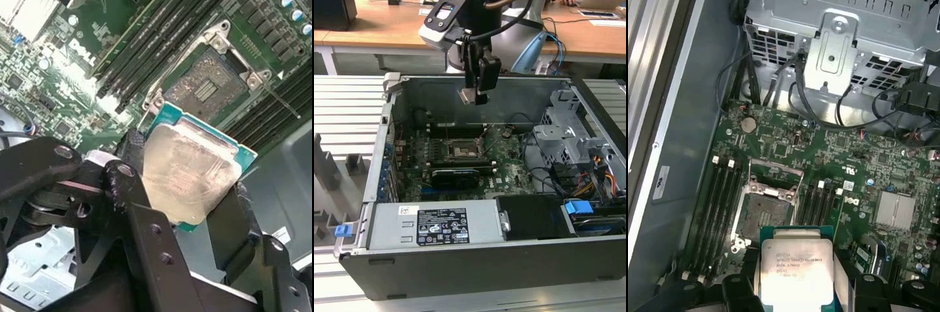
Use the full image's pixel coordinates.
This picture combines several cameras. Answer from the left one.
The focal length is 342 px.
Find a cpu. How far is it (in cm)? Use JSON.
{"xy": [190, 170], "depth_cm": 14.3}
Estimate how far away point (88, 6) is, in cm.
27.1
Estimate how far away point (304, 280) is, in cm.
11.1
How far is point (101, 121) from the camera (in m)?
0.326
